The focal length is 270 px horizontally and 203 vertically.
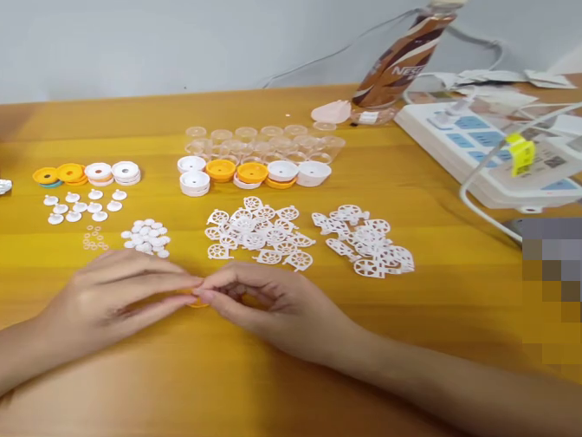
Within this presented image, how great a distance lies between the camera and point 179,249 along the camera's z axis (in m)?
0.26

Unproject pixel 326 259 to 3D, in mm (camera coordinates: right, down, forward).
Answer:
(29, 51, 304)

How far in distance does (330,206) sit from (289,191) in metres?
0.05

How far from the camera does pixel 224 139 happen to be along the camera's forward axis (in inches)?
13.73

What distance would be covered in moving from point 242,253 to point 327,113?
0.34 metres

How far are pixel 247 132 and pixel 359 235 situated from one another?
0.20 metres

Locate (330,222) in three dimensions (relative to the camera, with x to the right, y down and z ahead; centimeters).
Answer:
(3.6, 0.5, 33.4)

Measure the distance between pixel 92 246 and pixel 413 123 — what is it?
46.6 centimetres

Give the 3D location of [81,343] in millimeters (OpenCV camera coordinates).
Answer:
(-117, 105, 134)

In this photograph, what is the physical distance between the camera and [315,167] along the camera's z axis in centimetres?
36.6

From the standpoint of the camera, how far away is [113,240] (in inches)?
9.58

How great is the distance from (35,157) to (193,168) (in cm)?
23.8

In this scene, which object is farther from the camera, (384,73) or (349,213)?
(384,73)

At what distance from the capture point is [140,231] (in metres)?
0.26

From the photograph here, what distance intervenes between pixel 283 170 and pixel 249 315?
0.23m

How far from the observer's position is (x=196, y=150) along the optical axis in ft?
1.16

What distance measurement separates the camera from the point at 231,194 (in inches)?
13.07

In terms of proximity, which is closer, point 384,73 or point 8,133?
point 8,133

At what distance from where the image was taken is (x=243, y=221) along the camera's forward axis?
29.7cm

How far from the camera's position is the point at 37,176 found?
0.25 metres
